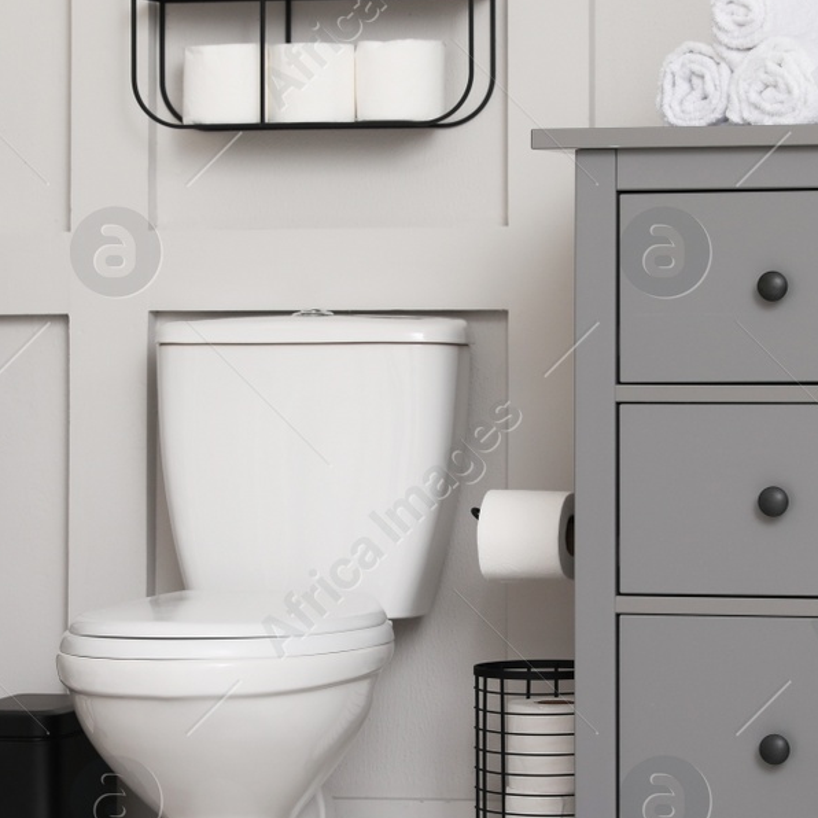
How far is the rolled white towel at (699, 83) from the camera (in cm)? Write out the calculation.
Endpoints: (695, 41), (695, 126)
Real span ≈ 9.5 cm
Apparent span = 126 − 41 = 85 px
Focal length ≈ 2160 px
Distance from the camera = focal length × real span / apparent span = 2160 × 9.5 / 85 = 241.4 cm
